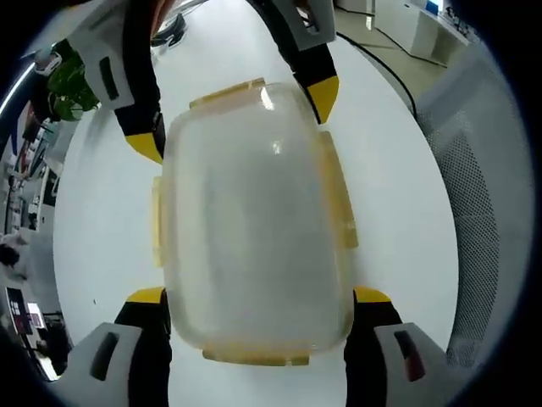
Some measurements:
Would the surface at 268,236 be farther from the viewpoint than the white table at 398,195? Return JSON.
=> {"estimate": false}
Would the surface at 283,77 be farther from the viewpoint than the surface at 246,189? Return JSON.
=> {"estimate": true}
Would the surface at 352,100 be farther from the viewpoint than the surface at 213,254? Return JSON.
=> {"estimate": true}
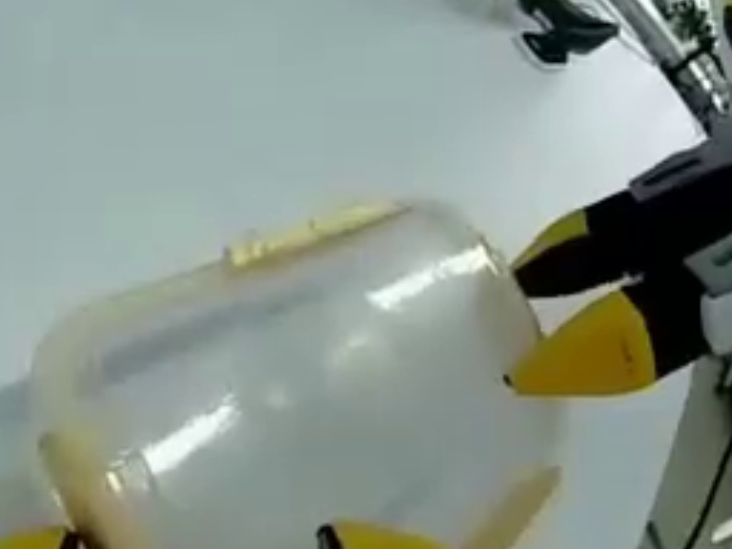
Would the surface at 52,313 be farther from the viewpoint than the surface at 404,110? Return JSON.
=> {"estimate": false}
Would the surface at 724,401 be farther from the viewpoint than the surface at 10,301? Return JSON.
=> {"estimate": true}
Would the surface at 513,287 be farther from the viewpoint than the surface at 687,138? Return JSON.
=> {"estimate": false}
